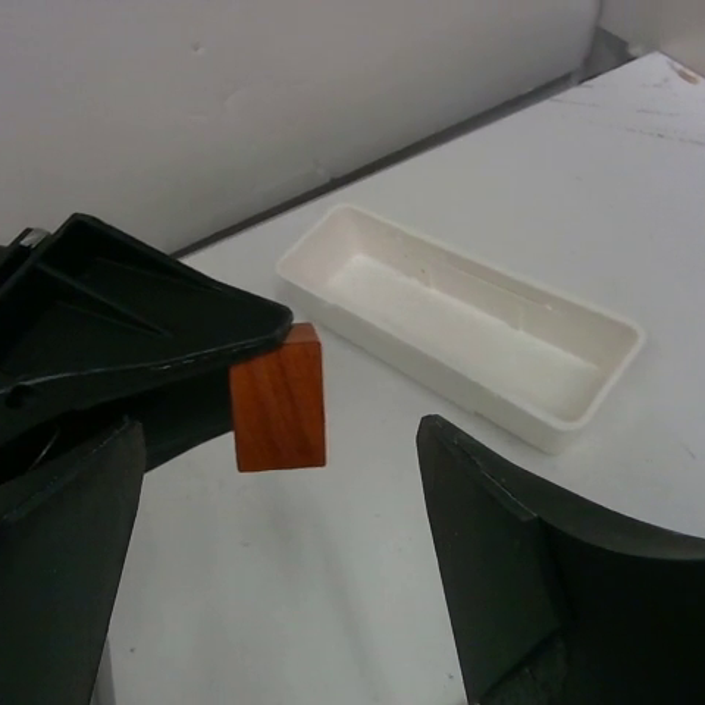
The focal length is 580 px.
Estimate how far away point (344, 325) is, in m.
0.483
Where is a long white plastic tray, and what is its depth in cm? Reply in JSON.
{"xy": [528, 356], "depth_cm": 45.4}
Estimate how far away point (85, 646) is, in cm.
10.9
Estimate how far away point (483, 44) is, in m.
0.666
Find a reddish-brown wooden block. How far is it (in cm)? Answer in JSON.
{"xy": [276, 389], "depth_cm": 18.5}
